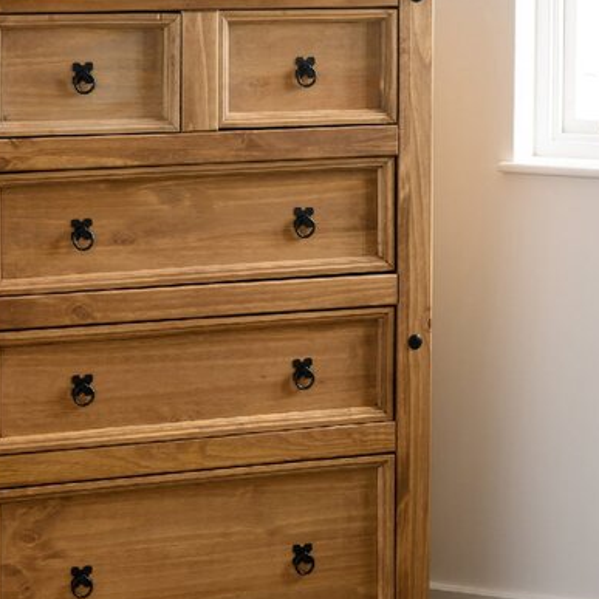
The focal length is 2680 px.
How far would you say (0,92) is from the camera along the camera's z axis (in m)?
3.75

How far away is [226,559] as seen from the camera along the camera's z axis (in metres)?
4.08

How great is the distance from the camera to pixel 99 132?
12.5 feet

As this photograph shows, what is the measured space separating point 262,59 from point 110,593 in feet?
2.71

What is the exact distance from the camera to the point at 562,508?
4.68m

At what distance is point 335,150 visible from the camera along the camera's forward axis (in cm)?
400

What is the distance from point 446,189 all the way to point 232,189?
79cm

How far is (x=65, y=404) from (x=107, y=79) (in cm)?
48

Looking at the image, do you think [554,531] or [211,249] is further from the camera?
[554,531]

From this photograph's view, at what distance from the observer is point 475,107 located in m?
4.62

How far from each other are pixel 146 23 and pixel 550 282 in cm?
108

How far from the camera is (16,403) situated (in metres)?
3.87

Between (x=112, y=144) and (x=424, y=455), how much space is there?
0.77 m

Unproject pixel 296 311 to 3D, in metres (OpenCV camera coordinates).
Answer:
(0.00, 0.02, 4.04)

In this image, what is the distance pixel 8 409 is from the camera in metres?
3.87

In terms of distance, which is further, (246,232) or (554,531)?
(554,531)

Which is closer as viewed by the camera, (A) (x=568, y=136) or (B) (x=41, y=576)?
(B) (x=41, y=576)

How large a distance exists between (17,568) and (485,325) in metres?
1.11

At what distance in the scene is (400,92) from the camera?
4.04 metres

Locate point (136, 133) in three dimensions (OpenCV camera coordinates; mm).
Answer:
(-233, -237, 3842)

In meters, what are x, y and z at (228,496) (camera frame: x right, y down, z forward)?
(-0.11, 0.30, 4.07)
